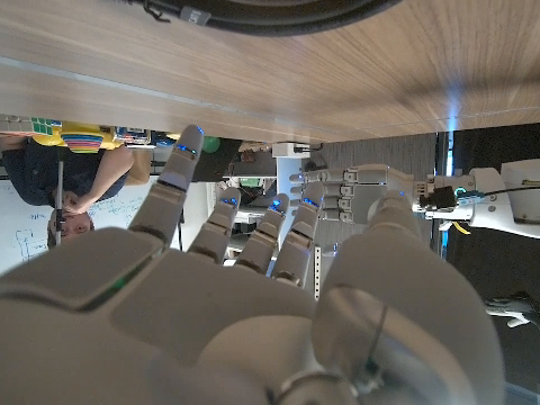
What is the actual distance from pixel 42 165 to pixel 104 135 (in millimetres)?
954

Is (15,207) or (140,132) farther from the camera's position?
(15,207)

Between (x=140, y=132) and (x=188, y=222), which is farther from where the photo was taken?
(x=188, y=222)

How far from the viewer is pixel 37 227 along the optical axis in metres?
1.626

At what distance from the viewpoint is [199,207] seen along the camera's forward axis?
2.003 metres

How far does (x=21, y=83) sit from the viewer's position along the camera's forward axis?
293 millimetres

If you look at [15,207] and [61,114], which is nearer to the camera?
[61,114]

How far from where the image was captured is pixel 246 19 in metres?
0.125

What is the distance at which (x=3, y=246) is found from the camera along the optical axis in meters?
1.566

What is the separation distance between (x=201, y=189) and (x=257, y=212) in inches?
24.07

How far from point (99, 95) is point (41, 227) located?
174.8cm

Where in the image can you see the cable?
(263, 15)

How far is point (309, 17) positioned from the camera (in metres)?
0.121

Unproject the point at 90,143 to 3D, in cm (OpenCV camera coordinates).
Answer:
(-41.3, -12.6, 64.6)

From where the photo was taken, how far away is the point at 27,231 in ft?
5.269

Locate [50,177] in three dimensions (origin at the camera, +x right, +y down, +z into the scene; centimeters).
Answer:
(-105.7, -11.0, 136.5)

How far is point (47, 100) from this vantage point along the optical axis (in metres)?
0.353

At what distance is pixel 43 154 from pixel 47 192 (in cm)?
17.3
